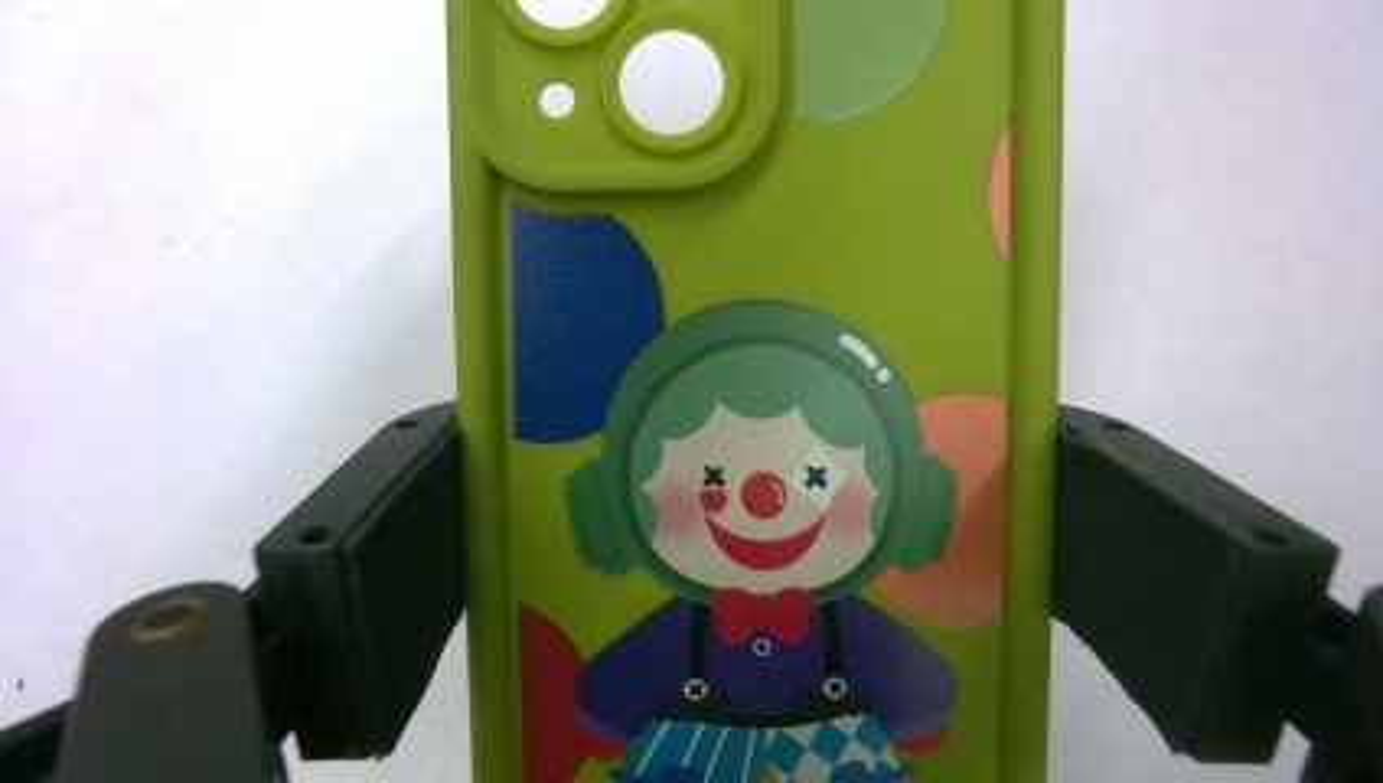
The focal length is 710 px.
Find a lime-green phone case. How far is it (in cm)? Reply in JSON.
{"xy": [755, 171], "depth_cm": 7.9}
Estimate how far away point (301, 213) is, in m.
0.19
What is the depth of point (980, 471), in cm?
8.2
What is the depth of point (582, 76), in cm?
7.8
